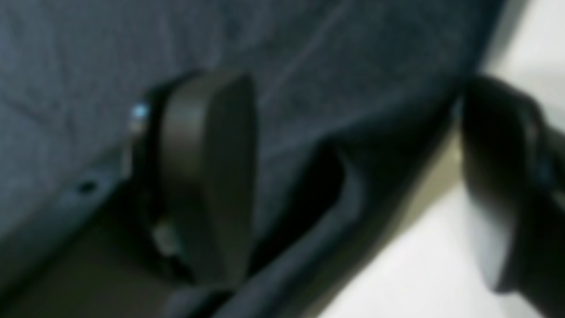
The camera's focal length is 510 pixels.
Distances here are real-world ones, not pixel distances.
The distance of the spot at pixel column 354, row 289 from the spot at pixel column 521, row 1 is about 0.091 m.
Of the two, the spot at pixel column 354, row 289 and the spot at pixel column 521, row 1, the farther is the spot at pixel column 354, row 289.
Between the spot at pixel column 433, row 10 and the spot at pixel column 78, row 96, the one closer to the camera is the spot at pixel column 433, row 10.
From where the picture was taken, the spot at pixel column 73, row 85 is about 0.239 m away.
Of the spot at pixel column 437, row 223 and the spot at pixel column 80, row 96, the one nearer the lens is the spot at pixel column 437, row 223.
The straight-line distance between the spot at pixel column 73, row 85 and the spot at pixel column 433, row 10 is 0.172 m.
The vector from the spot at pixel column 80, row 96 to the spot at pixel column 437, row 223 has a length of 0.168 m.
